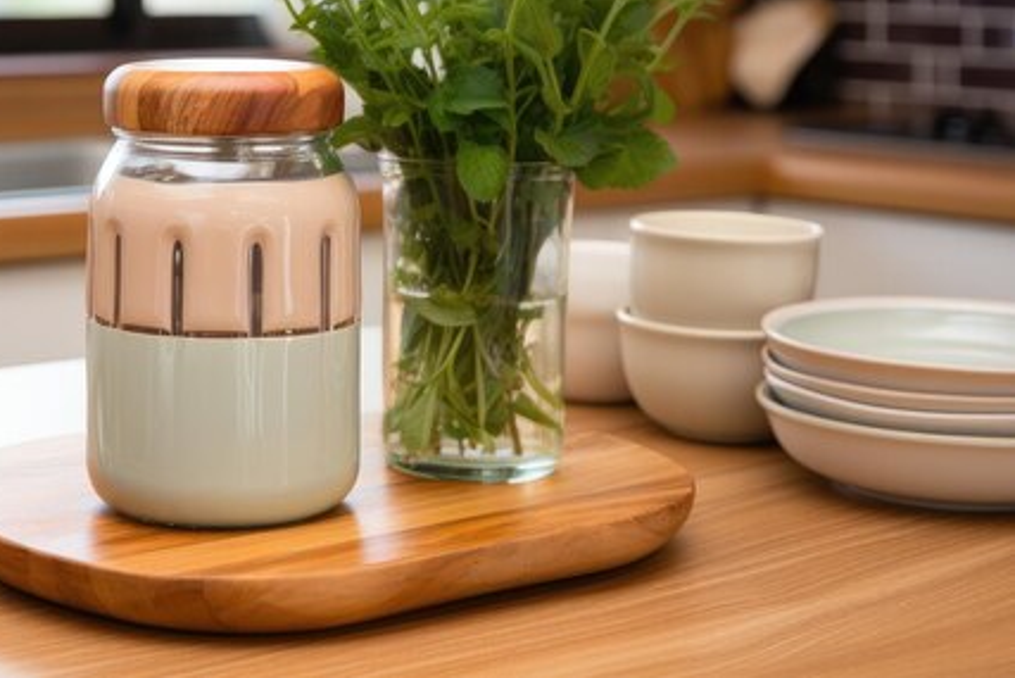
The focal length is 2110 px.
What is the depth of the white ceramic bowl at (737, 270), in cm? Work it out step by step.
Edges: (629, 265), (818, 274)
Physical span ≈ 12.1 cm
Span in the image = √((818 - 629)² + (274 - 265)²) = 189 px
Distance = focal length × physical span / span in the image = 2110 × 12.1 / 189 = 135.1 cm
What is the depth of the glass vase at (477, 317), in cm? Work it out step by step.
Edges: (442, 162), (430, 476)
Physical span ≈ 17.6 cm
Span in the image = √((442 - 430)² + (476 - 162)²) = 314 px
Distance = focal length × physical span / span in the image = 2110 × 17.6 / 314 = 118.3 cm
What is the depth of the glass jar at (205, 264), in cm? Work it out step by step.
Edges: (223, 58), (223, 528)
Physical span ≈ 23.3 cm
Span in the image = 528 - 58 = 470 px
Distance = focal length × physical span / span in the image = 2110 × 23.3 / 470 = 104.6 cm
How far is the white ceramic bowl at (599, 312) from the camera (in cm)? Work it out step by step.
Edges: (598, 240), (597, 402)
Physical span ≈ 11.2 cm
Span in the image = √((598 - 597)² + (402 - 240)²) = 162 px
Distance = focal length × physical span / span in the image = 2110 × 11.2 / 162 = 145.9 cm
